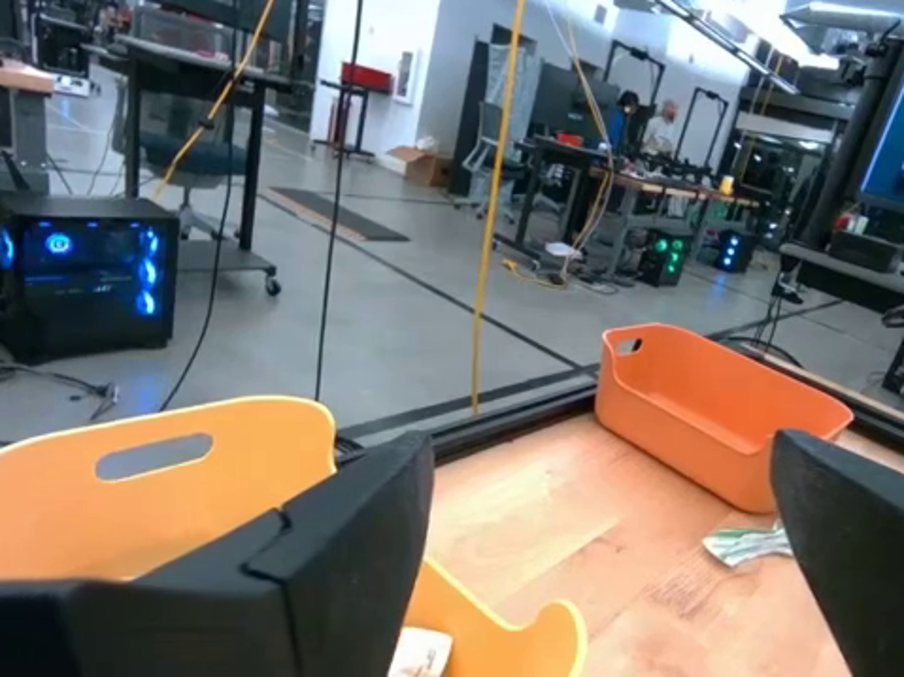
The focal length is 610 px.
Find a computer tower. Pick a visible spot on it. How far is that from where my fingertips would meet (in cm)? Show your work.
Where the fingertips would meet: pixel (599, 450), depth ≈ 11.0 cm
Computer tower: pixel (82, 251), depth ≈ 175.8 cm
Forward = object depth − fingertip depth = 175.8 − 11.0 = 164.8 cm
Right of the fingertips ≈ -135.1 cm
Down from the fingertips ≈ -28.8 cm
Total distance = √(forward² + right² + down²) = √(164.8² + (-135.1)² + (-28.8)²) = 215.0 cm
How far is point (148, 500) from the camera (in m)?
0.262
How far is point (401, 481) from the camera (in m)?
0.088
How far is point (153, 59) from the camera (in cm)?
188.6
